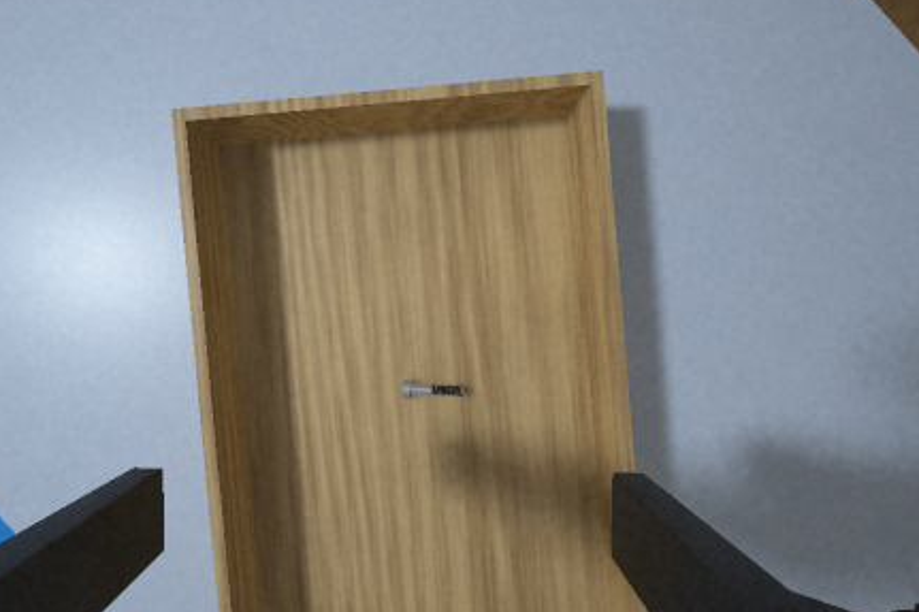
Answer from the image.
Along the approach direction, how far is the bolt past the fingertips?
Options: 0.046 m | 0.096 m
0.096 m
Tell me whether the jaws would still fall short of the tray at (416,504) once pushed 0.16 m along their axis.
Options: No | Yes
No
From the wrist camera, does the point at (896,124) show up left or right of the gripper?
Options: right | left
right
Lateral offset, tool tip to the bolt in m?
right 0.010 m
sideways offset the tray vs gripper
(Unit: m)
right 0.005 m
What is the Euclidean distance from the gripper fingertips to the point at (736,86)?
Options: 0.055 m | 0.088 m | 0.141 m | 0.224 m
0.224 m
